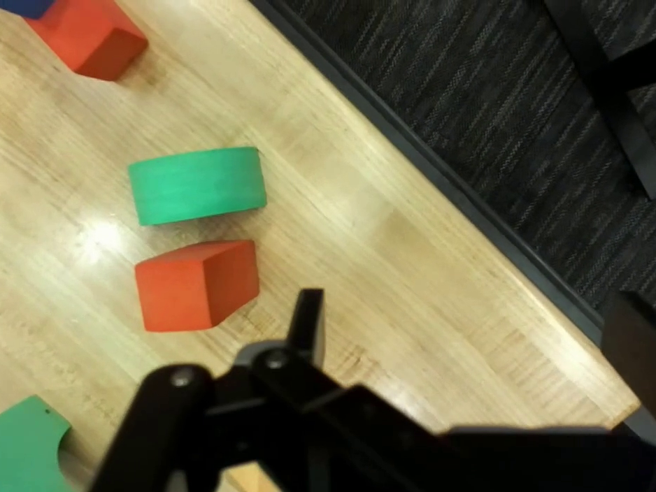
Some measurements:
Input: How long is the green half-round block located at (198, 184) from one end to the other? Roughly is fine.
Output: I'd put the green half-round block located at (198, 184) at 8 cm.
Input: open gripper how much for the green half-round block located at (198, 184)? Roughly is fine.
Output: I'd put it at 4 cm.
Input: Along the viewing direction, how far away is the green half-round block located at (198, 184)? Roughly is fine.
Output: Roughly 29 cm.
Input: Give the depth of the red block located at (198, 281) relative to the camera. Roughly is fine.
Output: Around 26 cm.
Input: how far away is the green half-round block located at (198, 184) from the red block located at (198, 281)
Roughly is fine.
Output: Best guess: 6 cm.
